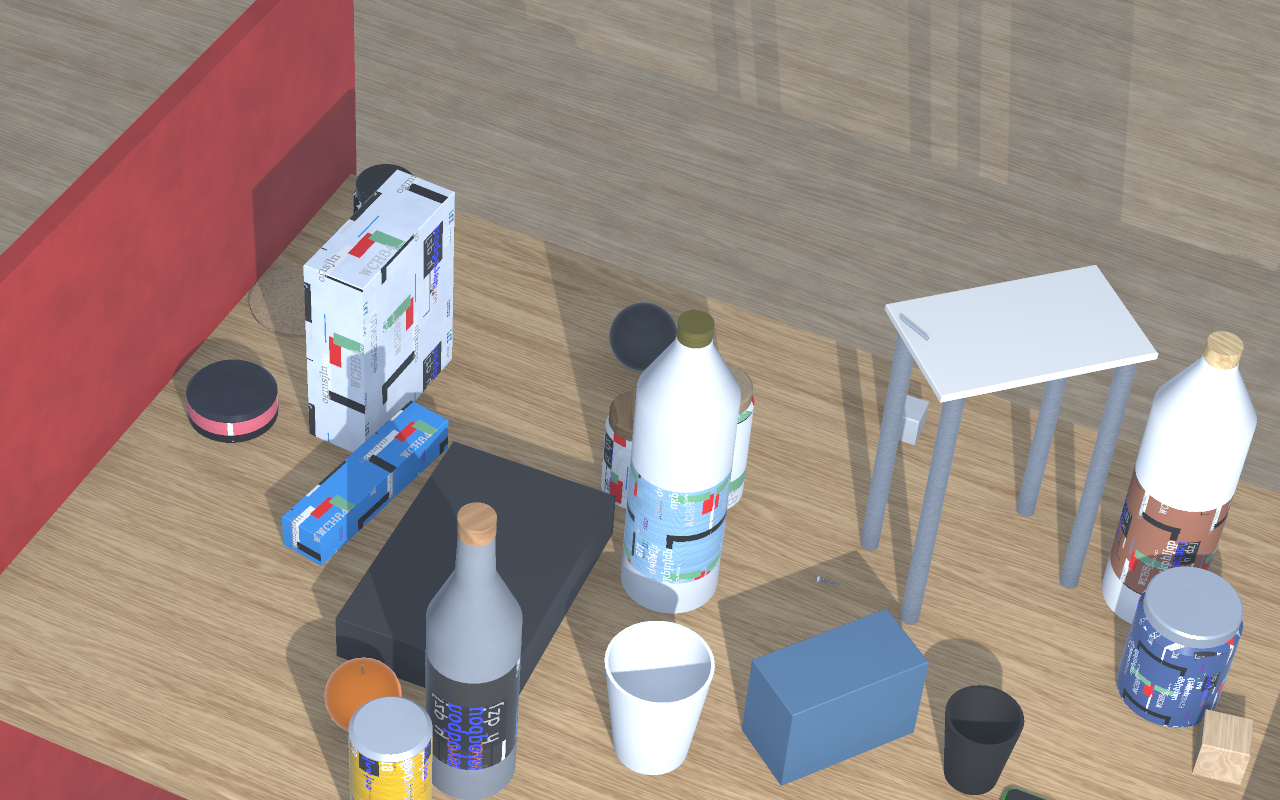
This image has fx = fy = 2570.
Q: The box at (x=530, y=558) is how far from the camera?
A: Approximately 226 cm.
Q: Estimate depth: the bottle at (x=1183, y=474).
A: It's roughly 218 cm from the lens.
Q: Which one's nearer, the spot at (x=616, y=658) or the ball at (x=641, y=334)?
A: The spot at (x=616, y=658) is nearer.
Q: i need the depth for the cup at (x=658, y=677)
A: 217 cm or so.
